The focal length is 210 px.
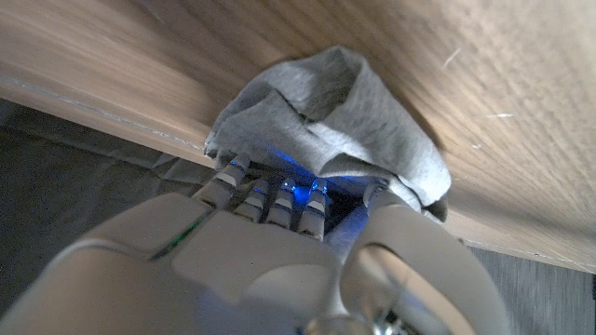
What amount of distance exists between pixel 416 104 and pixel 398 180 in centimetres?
3.3

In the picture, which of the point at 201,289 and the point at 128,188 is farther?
the point at 128,188

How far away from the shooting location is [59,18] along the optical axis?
0.10m

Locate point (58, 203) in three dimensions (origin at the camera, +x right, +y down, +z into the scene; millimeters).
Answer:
(-503, 60, 440)

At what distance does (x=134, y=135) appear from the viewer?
395mm

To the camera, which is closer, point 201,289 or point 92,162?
point 201,289

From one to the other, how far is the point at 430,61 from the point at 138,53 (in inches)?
5.39

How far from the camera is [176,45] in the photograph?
0.10 metres

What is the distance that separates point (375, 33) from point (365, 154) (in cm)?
4.1

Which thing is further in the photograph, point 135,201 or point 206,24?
point 135,201

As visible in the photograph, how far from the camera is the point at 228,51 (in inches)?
3.52

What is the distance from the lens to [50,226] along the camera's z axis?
0.43 m

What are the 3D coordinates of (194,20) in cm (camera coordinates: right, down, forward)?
(-3.8, -5.3, 7.8)

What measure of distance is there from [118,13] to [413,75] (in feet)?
0.39

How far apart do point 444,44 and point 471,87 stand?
0.075ft

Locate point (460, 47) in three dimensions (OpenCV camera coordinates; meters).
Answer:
(0.049, -0.034, 0.061)

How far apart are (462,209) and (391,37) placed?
0.816 ft

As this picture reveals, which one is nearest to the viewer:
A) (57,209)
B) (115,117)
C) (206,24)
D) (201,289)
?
(201,289)

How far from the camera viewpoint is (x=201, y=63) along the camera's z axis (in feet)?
0.34

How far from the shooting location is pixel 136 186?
0.50m

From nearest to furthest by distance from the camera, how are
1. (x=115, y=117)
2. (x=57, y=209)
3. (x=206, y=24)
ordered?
(x=206, y=24) < (x=115, y=117) < (x=57, y=209)

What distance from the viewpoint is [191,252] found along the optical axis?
60 mm

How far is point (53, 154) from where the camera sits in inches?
17.33
